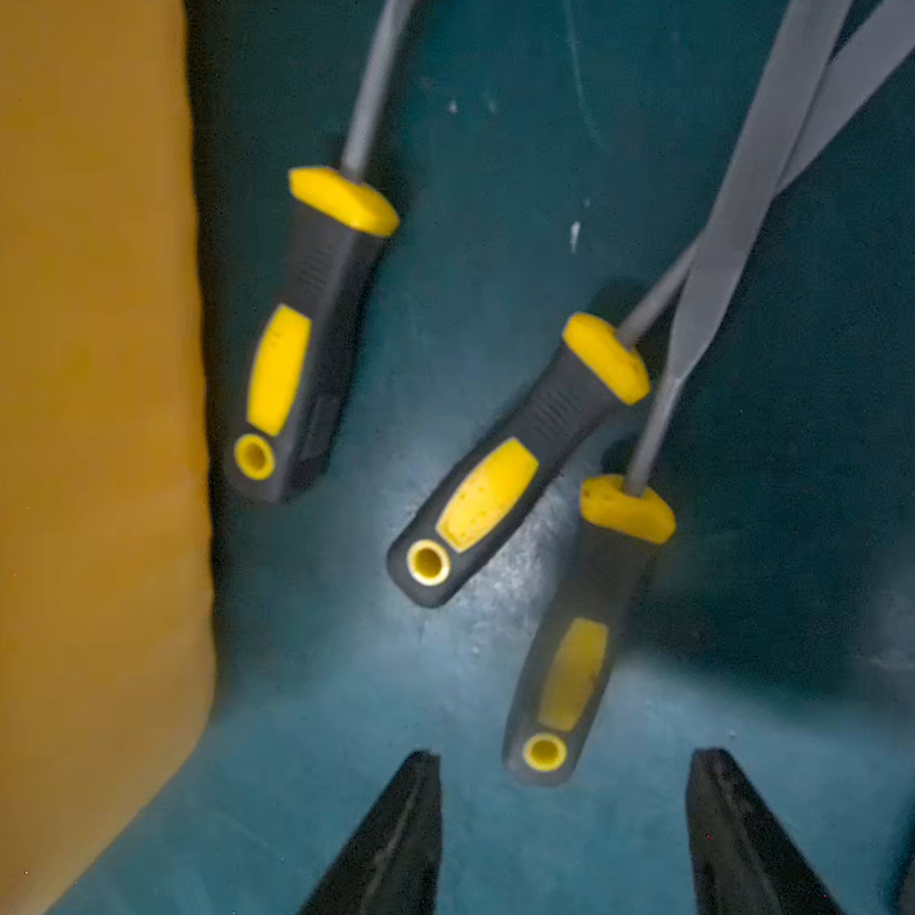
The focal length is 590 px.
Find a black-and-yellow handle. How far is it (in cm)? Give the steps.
Location: (596, 381)
Endpoints: (394, 581), (619, 344)
Size in pixels = √((619 - 394)² + (581 - 344)²) = 327 px
Physical size ≈ 5.6 cm
Distance from the camera = focal length × physical size / size in pixels = 590 × 5.6 / 327 = 10.1 cm
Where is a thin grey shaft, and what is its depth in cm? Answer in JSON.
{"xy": [393, 23], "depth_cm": 9.8}
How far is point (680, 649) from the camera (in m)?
0.117
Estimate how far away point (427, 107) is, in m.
0.105
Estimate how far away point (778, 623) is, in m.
0.111
